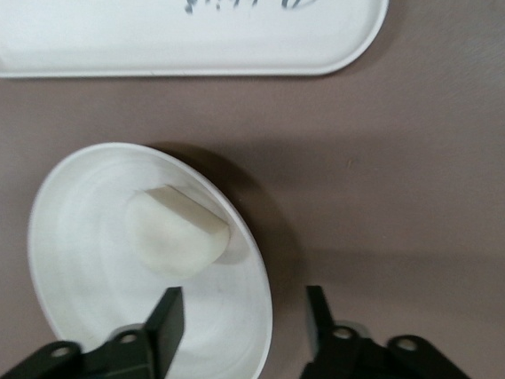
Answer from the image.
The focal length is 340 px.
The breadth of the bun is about 6cm.
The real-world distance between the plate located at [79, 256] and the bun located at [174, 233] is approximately 10cm.
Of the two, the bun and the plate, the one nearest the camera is the bun.
